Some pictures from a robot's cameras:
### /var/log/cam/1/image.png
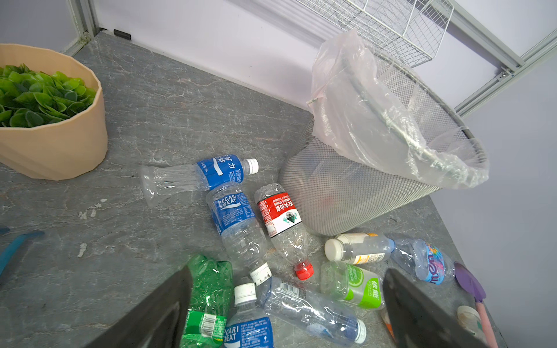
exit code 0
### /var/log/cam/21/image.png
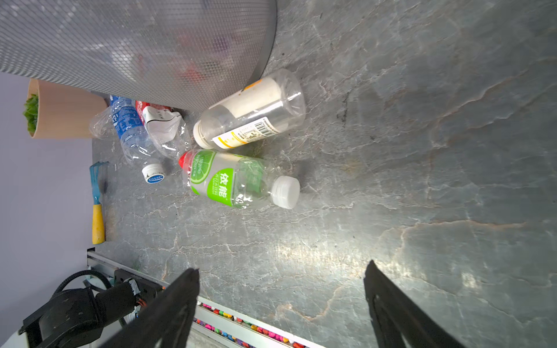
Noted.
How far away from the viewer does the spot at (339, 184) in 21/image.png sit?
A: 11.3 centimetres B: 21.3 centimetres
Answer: B
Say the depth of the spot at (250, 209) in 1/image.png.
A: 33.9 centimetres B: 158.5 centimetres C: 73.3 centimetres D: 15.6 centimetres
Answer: A
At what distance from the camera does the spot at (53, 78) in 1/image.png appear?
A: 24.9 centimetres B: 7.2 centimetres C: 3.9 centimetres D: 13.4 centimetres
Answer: A
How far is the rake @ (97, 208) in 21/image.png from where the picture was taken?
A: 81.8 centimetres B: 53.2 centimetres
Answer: B
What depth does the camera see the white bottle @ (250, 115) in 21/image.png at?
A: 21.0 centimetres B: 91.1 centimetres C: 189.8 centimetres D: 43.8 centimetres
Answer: A
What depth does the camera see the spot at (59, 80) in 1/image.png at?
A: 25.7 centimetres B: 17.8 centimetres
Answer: A
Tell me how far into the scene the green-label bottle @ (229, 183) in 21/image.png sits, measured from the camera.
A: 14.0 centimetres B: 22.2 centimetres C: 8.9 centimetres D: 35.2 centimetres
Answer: B
